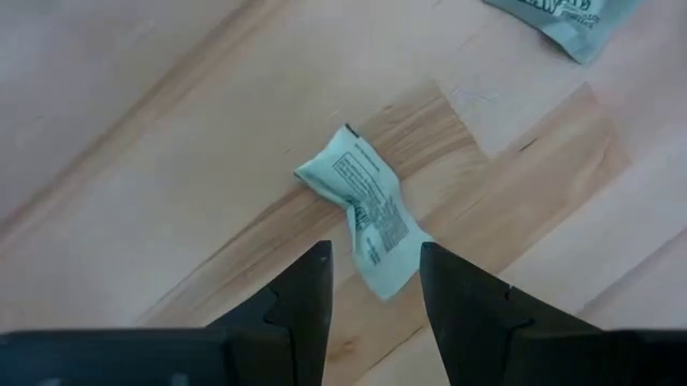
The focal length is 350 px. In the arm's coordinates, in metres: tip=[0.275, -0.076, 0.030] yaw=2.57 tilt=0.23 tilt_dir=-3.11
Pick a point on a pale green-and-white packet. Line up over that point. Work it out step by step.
Pale green-and-white packet: pixel (367, 211)
Spot straight below the gripper: (365, 238)
Offset right in the image ≈ 0.001 m
Offset up in the image ≈ 0.009 m
Image right, in the arm's axes = (cos(yaw), sin(yaw)) = (cos(2.57), sin(2.57)) = (-0.841, 0.541)
Image up, in the arm's axes = (-sin(yaw), cos(yaw)) = (-0.541, -0.841)
Move = offset right * image right + offset up * image up = 0.001 * (-0.841, 0.541) + 0.009 * (-0.541, -0.841) = (-0.006, -0.007) m
Goal = tip + move = (0.275, -0.076) + (-0.006, -0.007) = (0.269, -0.083) m
Length of the move = sqrt((-0.006)^2 + (-0.007)^2) = 0.009 m
Lined up already (within 0.02 m)? 0.009 < 0.02, so yes
